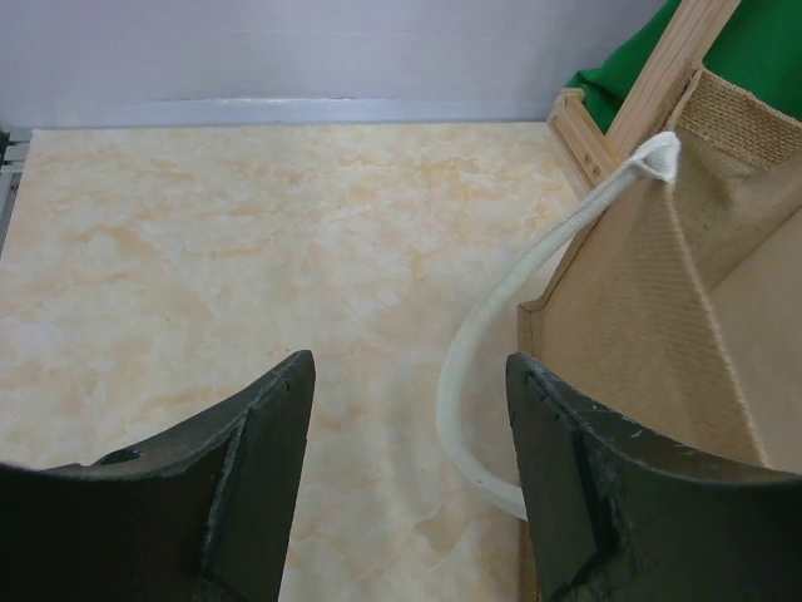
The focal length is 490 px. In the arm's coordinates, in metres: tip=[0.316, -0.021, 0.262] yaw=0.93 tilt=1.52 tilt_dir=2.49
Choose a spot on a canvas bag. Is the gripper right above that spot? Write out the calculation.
Canvas bag: pixel (664, 314)
Spot straight below the gripper: (370, 536)
Gap right in the picture ≈ 0.105 m
Gap up in the picture ≈ 0.040 m
Picture right, in the arm's axes = (cos(yaw), sin(yaw)) = (cos(0.93), sin(0.93)) = (0.598, 0.802)
Picture up, in the arm's axes = (-sin(yaw), cos(yaw)) = (-0.802, 0.598)
Move = gap right × picture right + gap up × picture up = 0.105 × (0.598, 0.802) + 0.040 × (-0.802, 0.598) = (0.031, 0.108) m
Target = tip + move = (0.316, -0.021) + (0.031, 0.108) = (0.347, 0.087) m
Distance to move = √(0.031² + 0.108²) = 0.112 m
Lined up (within 0.02 m)? 0.112 ≥ 0.02, so no
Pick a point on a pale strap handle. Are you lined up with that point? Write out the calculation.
Pale strap handle: pixel (656, 159)
Spot straight below the gripper: (370, 536)
Gap right in the picture ≈ 0.107 m
Gap up in the picture ≈ 0.105 m
Picture right, in the arm's axes = (cos(yaw), sin(yaw)) = (cos(0.93), sin(0.93)) = (0.598, 0.802)
Picture up, in the arm's axes = (-sin(yaw), cos(yaw)) = (-0.802, 0.598)
Move = gap right × picture right + gap up × picture up = 0.107 × (0.598, 0.802) + 0.105 × (-0.802, 0.598) = (-0.020, 0.149) m
Target = tip + move = (0.316, -0.021) + (-0.020, 0.149) = (0.296, 0.128) m
Distance to move = √((-0.020)² + 0.149²) = 0.150 m
Lined up (within 0.02 m)? 0.150 ≥ 0.02, so no
